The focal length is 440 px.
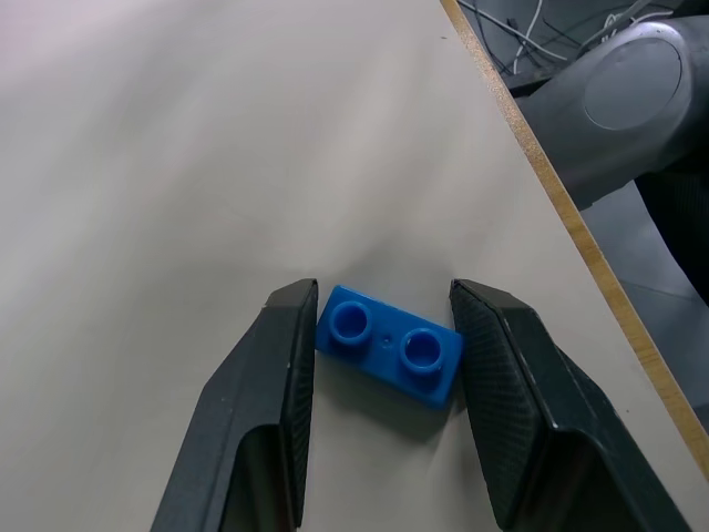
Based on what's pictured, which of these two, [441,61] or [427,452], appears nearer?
[427,452]

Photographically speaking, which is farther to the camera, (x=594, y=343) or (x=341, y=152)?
(x=341, y=152)

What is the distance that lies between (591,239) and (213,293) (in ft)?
0.313

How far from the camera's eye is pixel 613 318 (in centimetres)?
9.6

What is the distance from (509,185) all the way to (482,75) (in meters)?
0.038

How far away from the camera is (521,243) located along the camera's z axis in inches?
4.18

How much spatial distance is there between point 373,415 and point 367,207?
0.173 feet

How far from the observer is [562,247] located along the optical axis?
105mm

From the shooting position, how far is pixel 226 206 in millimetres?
122

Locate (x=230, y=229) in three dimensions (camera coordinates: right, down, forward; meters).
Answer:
(-0.033, -0.010, 0.119)

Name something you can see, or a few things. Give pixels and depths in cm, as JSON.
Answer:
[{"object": "small blue two-stud block", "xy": [389, 356], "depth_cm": 9.2}]

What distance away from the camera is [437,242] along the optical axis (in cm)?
11.0

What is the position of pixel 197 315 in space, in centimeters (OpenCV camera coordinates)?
(-3.9, 1.2, 11.0)

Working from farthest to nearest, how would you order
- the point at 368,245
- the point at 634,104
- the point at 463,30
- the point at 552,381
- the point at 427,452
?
the point at 634,104, the point at 463,30, the point at 368,245, the point at 427,452, the point at 552,381

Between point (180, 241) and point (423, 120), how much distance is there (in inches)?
3.00

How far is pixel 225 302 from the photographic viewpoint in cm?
11.1

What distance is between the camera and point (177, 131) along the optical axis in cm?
13.4

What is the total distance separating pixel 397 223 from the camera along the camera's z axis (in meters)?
0.114
